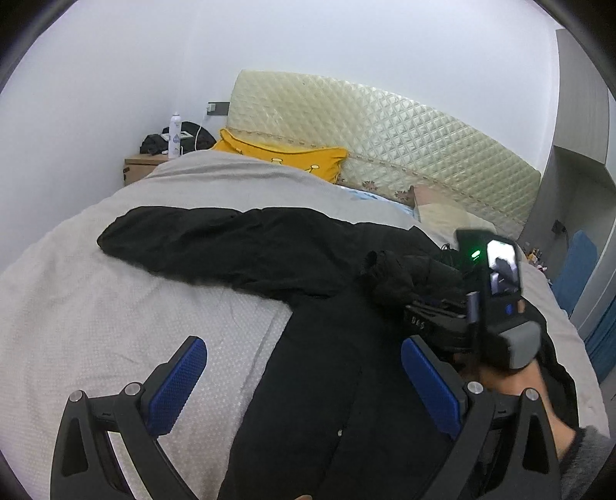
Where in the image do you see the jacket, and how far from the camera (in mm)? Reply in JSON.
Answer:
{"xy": [327, 365], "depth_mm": 233}

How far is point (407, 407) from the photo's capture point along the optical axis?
194 mm

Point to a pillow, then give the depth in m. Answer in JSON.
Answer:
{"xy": [285, 154], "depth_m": 0.921}

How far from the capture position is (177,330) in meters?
0.267

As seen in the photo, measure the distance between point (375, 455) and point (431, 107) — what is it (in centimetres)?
123.4

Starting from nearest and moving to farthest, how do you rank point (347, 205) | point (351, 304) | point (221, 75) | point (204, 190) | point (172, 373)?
point (172, 373), point (351, 304), point (204, 190), point (347, 205), point (221, 75)

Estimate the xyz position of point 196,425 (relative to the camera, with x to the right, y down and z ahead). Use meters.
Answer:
(-0.110, 0.156, 0.178)

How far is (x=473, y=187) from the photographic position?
920 millimetres

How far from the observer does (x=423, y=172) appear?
3.158 ft

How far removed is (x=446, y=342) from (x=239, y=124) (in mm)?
1231

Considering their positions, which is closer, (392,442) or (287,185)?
(392,442)

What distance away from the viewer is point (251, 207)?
0.580 metres

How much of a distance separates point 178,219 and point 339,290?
0.309m

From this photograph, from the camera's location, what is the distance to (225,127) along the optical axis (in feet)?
3.361

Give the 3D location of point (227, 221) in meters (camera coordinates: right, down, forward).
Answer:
(-0.132, -0.077, 0.373)

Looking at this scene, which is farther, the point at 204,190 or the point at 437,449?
the point at 204,190

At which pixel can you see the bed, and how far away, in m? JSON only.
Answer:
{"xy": [116, 300], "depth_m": 0.268}

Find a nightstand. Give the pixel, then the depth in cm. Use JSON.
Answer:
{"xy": [143, 165], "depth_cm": 85.6}

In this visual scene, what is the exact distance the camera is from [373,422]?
0.596 feet

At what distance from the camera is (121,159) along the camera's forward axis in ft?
2.733

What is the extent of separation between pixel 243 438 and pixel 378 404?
0.433 ft

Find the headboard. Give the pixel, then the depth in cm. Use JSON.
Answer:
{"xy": [385, 131], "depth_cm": 91.2}
